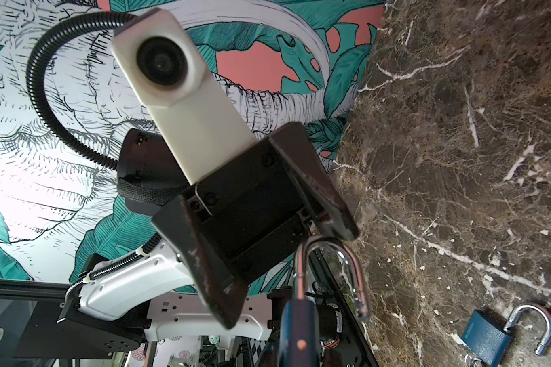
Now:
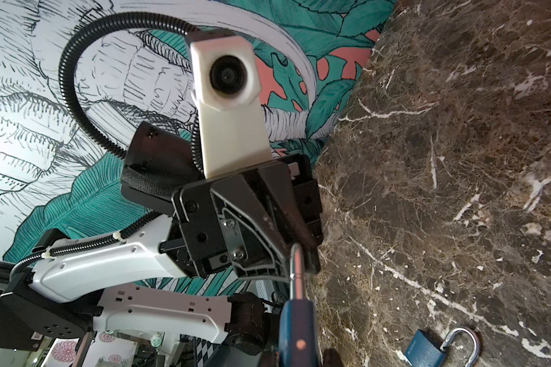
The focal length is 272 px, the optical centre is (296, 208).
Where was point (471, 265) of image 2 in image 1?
[533, 230]
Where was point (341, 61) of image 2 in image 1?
[352, 26]
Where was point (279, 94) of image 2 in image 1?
[291, 78]
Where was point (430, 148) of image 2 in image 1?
[465, 102]
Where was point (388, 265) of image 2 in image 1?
[431, 242]
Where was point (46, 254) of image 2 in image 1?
[86, 279]
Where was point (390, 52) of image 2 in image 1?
[405, 2]
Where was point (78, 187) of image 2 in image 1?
[119, 208]
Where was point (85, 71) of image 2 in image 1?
[104, 96]
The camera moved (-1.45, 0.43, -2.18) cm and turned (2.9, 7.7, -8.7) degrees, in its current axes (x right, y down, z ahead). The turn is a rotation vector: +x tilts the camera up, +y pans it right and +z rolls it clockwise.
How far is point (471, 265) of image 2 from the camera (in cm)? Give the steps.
Same point in image 1: (533, 230)
Lens distortion: small
Without the rotation = (533, 230) rotated by (-2.9, -7.7, 8.7) degrees = (471, 271)
Parallax in y = 271 − 265 = 6 px, too small to triangulate
Estimated depth ≈ 30.1 cm
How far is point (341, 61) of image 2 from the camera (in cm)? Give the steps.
Same point in image 1: (352, 26)
Lens distortion: small, but non-square pixels can throw off triangulation
Estimated depth ≈ 67.5 cm
